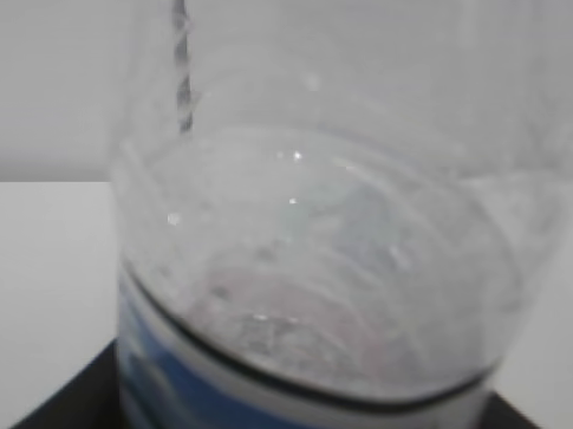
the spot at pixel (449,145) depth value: 403 millimetres
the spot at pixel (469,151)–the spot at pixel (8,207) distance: 299 millimetres
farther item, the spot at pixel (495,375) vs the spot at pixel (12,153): the spot at pixel (12,153)
